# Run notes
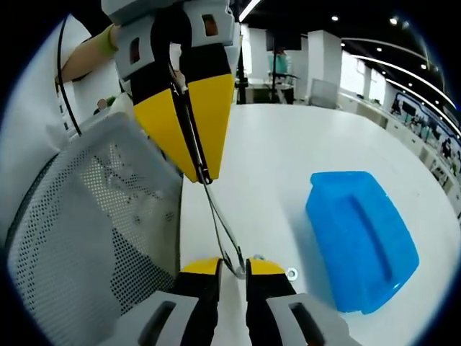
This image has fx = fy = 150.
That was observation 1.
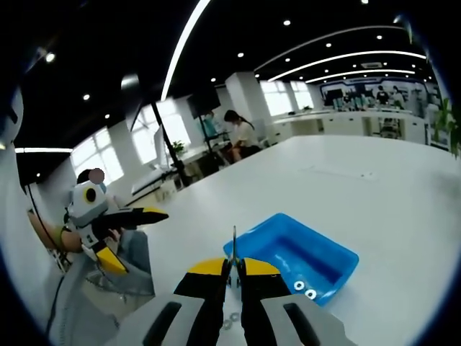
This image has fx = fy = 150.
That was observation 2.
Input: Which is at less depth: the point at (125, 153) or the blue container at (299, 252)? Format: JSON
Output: {"value": "blue container at (299, 252)"}
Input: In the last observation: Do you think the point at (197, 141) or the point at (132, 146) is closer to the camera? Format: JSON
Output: {"value": "point at (132, 146)"}
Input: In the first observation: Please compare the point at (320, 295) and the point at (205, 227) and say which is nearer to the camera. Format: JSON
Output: {"value": "point at (320, 295)"}
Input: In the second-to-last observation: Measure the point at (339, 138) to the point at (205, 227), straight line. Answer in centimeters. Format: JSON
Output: {"value_cm": 45.4}
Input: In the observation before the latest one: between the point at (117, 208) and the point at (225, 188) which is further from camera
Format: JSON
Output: {"value": "point at (225, 188)"}
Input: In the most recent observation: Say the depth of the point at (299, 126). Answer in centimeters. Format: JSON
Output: {"value_cm": 282.2}
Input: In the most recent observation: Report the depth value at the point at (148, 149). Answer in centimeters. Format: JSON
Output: {"value_cm": 356.2}
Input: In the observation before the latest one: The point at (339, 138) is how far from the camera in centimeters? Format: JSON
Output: {"value_cm": 36.9}
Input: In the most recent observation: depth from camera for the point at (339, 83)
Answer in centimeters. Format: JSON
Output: {"value_cm": 383.4}
